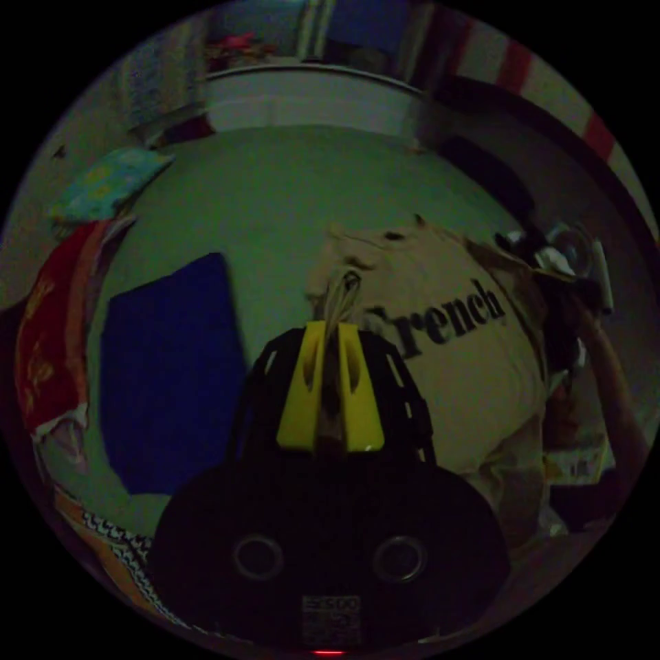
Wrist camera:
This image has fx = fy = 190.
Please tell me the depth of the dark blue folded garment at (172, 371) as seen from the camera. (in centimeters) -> 22.0 centimeters.
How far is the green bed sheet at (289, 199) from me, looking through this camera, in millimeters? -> 397 millimeters.
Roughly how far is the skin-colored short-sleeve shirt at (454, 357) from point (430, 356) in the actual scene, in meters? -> 0.058 meters.
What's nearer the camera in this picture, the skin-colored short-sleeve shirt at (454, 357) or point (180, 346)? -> Point (180, 346).
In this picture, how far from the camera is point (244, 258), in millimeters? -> 316 millimeters.
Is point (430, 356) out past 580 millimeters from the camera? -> No.
